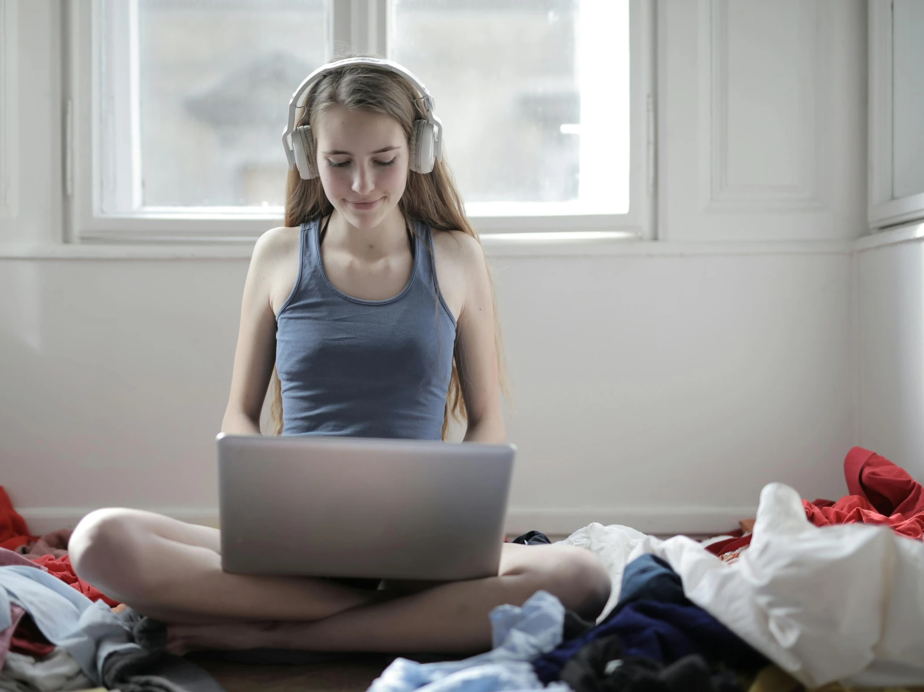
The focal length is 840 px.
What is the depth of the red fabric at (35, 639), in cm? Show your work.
Opposite edges: (21, 618), (50, 653)
Actual size: about 6.1 cm
Size in the image = sqrt((50 - 21)^2 + (653 - 618)^2) = 45 px
Distance = focal length * actual size / size in the image = 840 * 6.1 / 45 = 113.9 cm
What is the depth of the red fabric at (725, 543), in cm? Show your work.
Opposite edges: (707, 550), (752, 534)
Actual size: about 9.7 cm
Size in the image = sqrt((752 - 707)^2 + (550 - 534)^2) = 48 px
Distance = focal length * actual size / size in the image = 840 * 9.7 / 48 = 169.7 cm
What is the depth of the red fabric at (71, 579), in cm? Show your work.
Opposite edges: (46, 554), (116, 606)
Actual size: about 16.0 cm
Size in the image = sqrt((116 - 46)^2 + (606 - 554)^2) = 87 px
Distance = focal length * actual size / size in the image = 840 * 16.0 / 87 = 154.5 cm
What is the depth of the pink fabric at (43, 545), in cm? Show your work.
Opposite edges: (17, 551), (72, 530)
Actual size: about 13.9 cm
Size in the image = sqrt((72 - 17)^2 + (551 - 530)^2) = 59 px
Distance = focal length * actual size / size in the image = 840 * 13.9 / 59 = 197.9 cm
